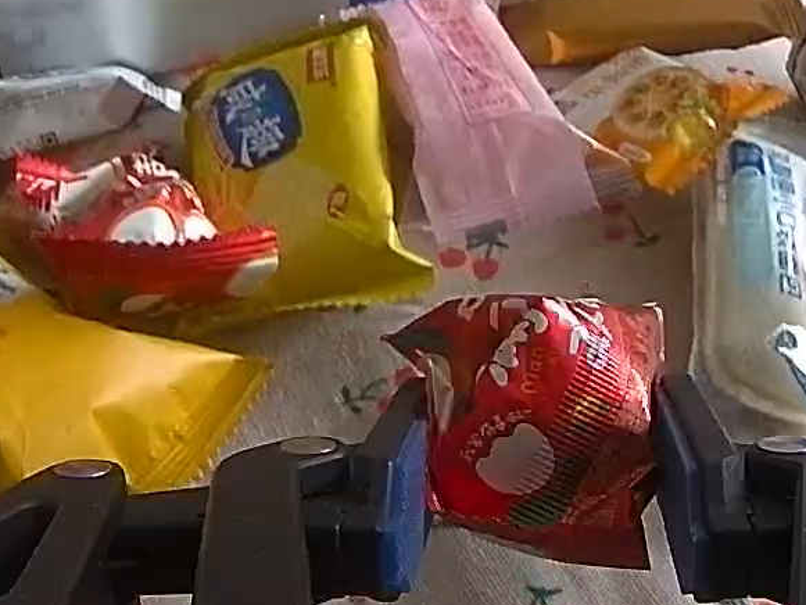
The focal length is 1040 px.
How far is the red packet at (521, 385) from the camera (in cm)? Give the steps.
Physical span ≈ 3.5 cm
Edges: (513, 543), (527, 296)
Span in the image = √((527 − 513)² + (543 − 296)²) = 247 px
Depth = focal length × physical span / span in the image = 1040 × 3.5 / 247 = 14.7 cm
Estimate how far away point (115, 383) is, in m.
0.19
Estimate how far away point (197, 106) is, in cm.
26.3
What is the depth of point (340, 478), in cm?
10.5
